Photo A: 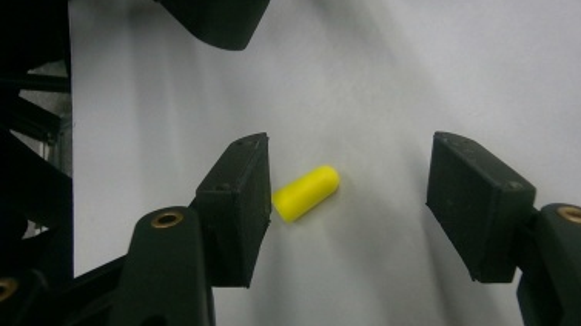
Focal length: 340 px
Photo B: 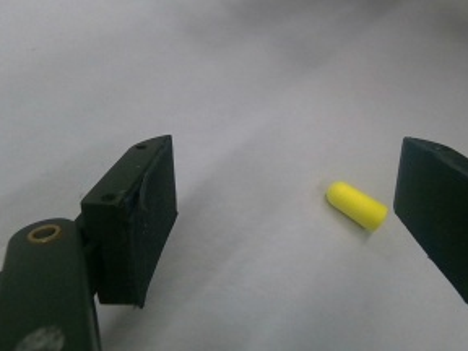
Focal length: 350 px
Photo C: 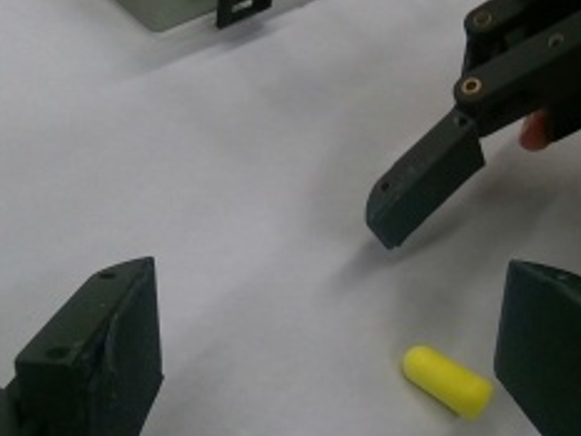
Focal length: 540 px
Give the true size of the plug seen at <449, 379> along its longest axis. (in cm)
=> 2.6 centimeters
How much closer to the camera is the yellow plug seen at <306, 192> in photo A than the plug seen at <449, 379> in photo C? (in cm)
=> 3.6 centimeters
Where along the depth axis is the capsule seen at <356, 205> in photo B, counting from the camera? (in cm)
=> 14.6 centimeters
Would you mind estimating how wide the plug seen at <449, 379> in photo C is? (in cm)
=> 1.1 centimeters
